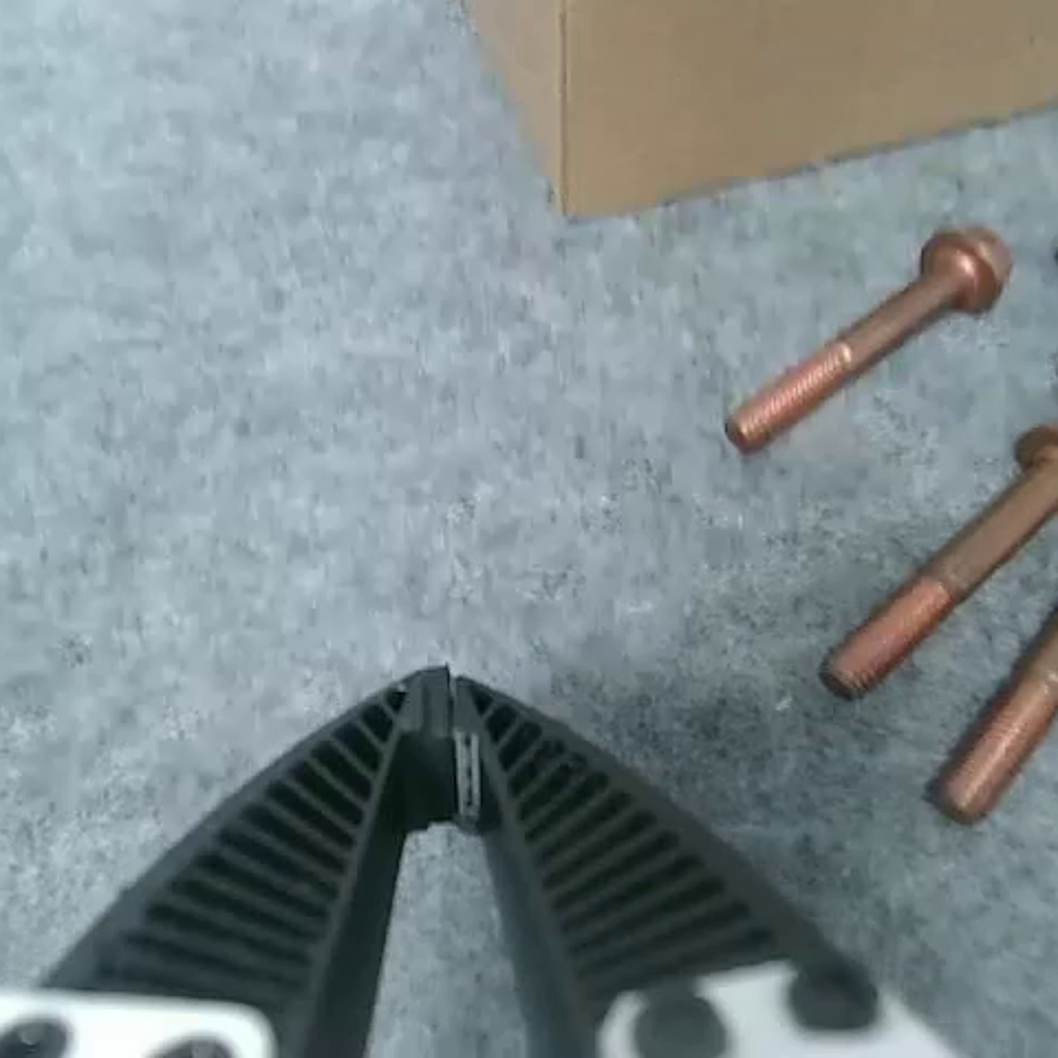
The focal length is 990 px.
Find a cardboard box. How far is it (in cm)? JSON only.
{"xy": [651, 100], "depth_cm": 22.3}
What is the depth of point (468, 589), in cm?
19.8
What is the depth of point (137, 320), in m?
0.237
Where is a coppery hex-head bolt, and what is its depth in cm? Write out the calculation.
Location: (964, 276)
Edges: (758, 448), (999, 238)
Size in pixels = √((999 - 758)² + (448 - 238)²) = 320 px
True size ≈ 7.2 cm
Distance = focal length · true size / size in pixels = 990 · 7.2 / 320 = 22.3 cm
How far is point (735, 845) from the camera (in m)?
0.172
